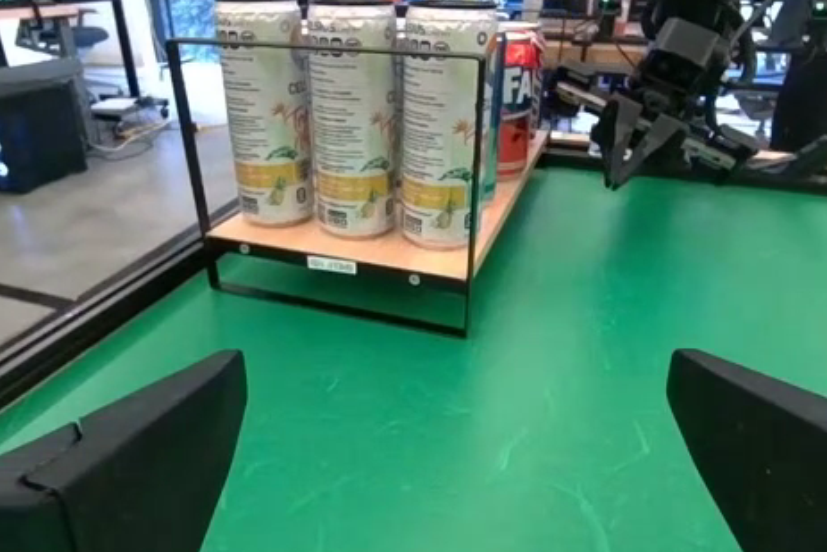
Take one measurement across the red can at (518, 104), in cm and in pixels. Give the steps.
Real span ≈ 12.5 cm
Edges: (514, 175), (524, 30)
Span in the image = √((524 − 514)² + (175 − 30)²) = 145 px
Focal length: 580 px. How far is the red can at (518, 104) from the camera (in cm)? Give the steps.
Depth = focal length × real span / span in the image = 580 × 12.5 / 145 = 50.0 cm
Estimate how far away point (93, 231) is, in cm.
227.4
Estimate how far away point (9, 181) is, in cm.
260.2
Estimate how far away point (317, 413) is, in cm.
32.6
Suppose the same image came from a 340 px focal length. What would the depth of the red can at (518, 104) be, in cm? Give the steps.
Depth = focal length × real span / span in the image = 340 × 12.5 / 145 = 29.3 cm
